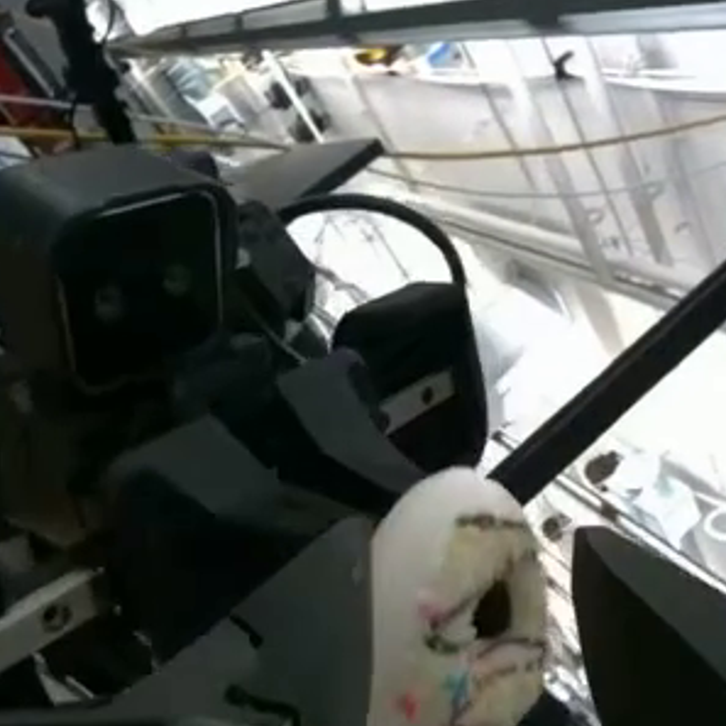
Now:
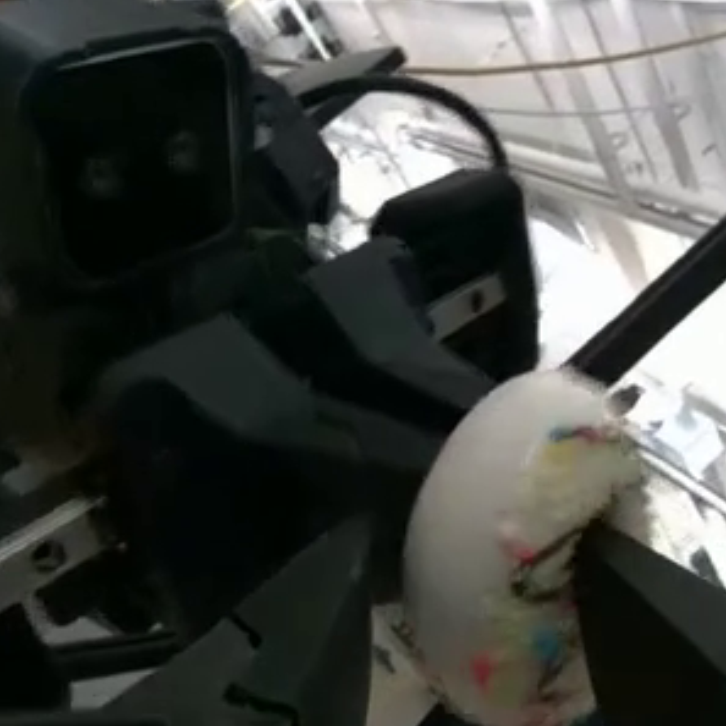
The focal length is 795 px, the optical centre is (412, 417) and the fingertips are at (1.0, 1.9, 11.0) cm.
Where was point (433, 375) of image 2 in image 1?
[379, 467]
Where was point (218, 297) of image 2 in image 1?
[193, 407]
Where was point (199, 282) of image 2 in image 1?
[177, 394]
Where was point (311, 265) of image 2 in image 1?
[282, 368]
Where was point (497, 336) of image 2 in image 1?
[437, 432]
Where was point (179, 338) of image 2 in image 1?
[170, 436]
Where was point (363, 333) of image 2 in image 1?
[321, 431]
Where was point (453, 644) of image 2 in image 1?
[384, 686]
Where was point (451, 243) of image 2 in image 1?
[403, 349]
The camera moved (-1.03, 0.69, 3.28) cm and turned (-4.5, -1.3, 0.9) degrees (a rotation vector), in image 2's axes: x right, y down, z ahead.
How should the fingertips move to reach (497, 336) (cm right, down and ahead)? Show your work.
Same point in image 1: (437, 432)
Lens distortion: small
Corrected for the turn = (437, 432) rotated by (4.5, 1.3, -0.9) degrees = (455, 369)
Parallax in x = 455 − 497 = -42 px
Pixels from centre = 455 − 412 = 43 px
Depth = (focal length × move right − pixels from centre × move ahead) / parallax = (795 × (-1.03) − 43 × 3.28) / (-42) = (-818.85 − 141.04) / (-42) = -959.89 / (-42) = 22.9 cm
Right of the camera = (x − centre x) × depth / focal length = (497 − 412) × 22.9 / 795 = 2.4 cm
Down from the camera = (y − centre y) × depth / focal length = (336 − 417) × 22.9 / 795 = -2.3 cm
From the fingertips = (right, down, depth) − fingertips = (2.4, -2.3, 22.9) − (1.0, 1.9, 11.0) = (1.4, -4.2, 11.9) cm
Between the fingers? no
